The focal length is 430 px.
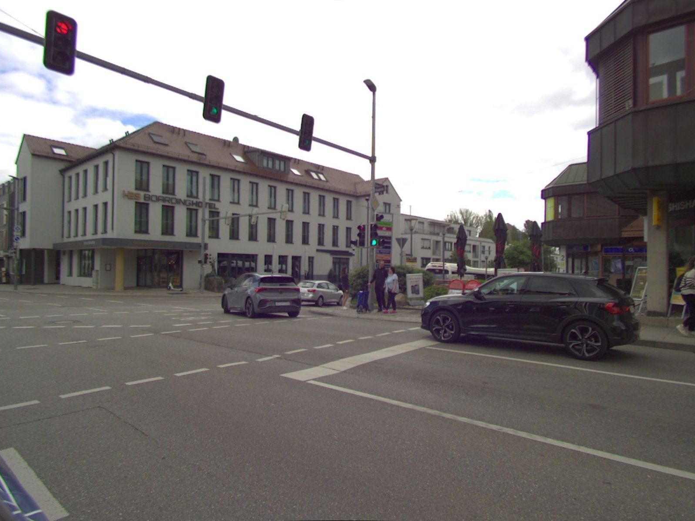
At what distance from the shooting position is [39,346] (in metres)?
8.05

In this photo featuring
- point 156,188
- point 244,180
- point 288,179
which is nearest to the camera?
point 156,188

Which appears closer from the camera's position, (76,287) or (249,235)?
(76,287)

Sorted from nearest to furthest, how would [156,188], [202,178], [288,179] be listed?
[156,188], [202,178], [288,179]

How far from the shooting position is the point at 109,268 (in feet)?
114

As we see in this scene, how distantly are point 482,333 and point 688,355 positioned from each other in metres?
3.50

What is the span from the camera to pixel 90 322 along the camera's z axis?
11948mm

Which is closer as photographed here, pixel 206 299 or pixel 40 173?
pixel 206 299

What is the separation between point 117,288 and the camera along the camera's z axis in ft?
106

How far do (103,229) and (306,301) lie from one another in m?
26.8

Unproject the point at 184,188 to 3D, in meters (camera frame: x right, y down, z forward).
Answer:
(-13.61, -5.84, 35.95)

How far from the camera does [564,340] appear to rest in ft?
24.1

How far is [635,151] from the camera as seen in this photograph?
32.9ft

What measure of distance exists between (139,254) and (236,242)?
8109mm

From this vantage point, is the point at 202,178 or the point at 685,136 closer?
the point at 685,136

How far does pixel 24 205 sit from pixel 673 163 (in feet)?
156

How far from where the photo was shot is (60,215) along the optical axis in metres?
40.1

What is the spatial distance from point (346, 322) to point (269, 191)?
32.9 meters

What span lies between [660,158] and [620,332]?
16.3ft

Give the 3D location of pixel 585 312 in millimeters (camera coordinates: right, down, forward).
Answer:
(3924, 841, 7209)

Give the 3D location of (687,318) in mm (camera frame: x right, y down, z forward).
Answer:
(7058, 1172, 9112)

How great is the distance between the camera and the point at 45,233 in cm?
3925

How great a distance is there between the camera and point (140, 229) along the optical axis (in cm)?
3353
